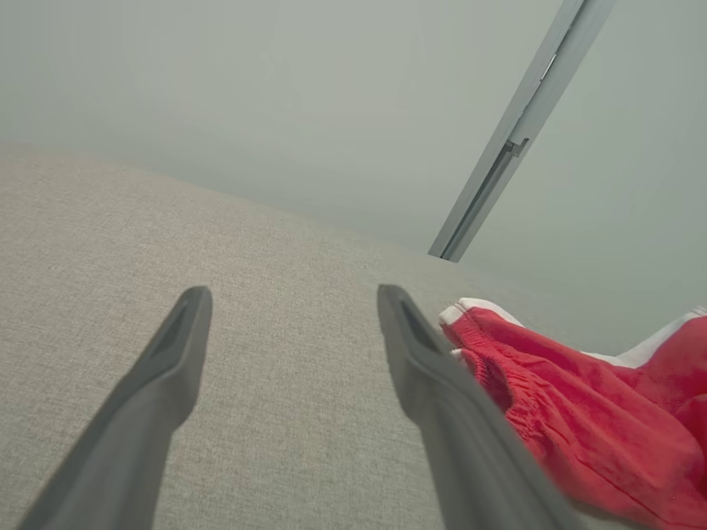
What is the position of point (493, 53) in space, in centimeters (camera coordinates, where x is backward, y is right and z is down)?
(-66.0, 21.5, -32.8)

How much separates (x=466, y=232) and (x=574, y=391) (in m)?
0.579

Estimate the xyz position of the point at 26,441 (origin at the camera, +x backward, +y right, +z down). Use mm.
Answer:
(-169, -143, 78)

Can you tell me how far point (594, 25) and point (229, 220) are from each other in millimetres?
644

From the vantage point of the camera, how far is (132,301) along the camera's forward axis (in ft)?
0.845

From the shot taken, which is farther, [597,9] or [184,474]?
[597,9]

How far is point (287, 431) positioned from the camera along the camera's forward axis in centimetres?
22.4

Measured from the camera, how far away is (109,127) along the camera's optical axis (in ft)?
2.109

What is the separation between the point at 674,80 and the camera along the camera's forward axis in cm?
70.6

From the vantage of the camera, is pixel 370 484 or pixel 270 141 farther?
pixel 270 141

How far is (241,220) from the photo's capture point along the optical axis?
411 mm

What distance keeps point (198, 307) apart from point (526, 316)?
0.416 m

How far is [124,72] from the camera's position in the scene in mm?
600

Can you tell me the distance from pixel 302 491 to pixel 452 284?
29.1 cm

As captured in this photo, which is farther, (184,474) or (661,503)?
(661,503)

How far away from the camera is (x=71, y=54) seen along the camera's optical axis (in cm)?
57.5

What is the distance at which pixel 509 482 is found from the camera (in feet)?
0.206
